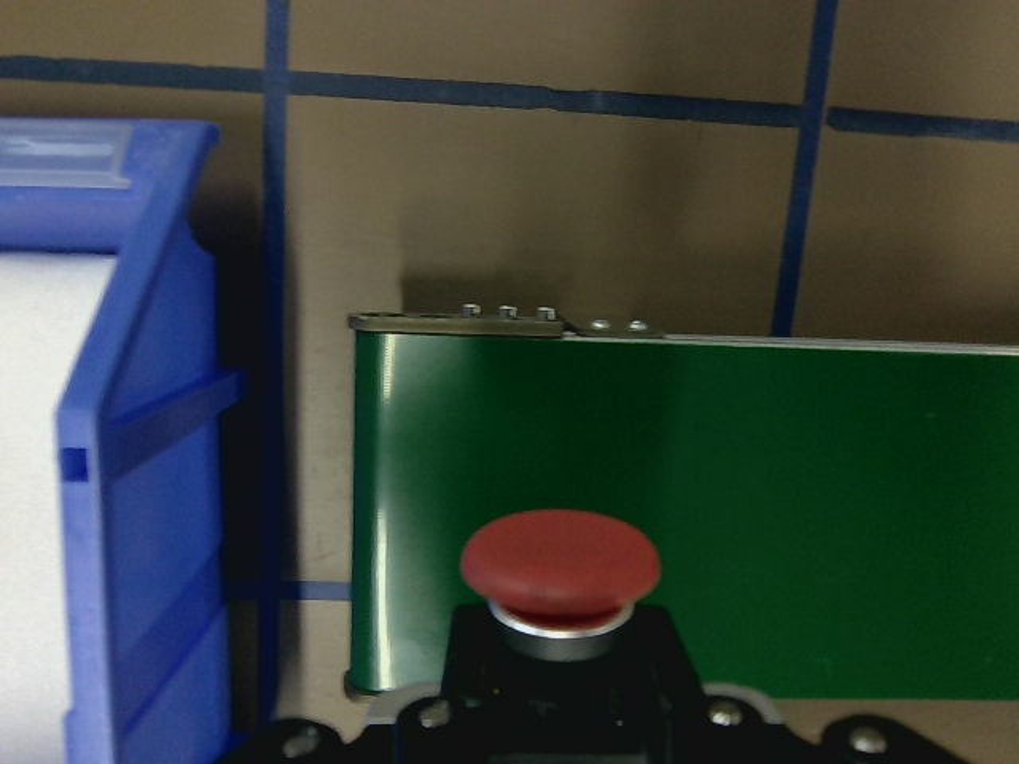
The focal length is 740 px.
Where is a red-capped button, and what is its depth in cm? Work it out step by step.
Pixel: (558, 565)
Opposite edges: (460, 568), (659, 568)
Span in the image = 659 - 460 = 199 px
True span ≈ 4.1 cm
Depth = focal length × true span / span in the image = 740 × 4.1 / 199 = 15.2 cm
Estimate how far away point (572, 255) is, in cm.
34.1
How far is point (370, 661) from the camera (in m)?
0.299
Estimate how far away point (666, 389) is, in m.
0.284
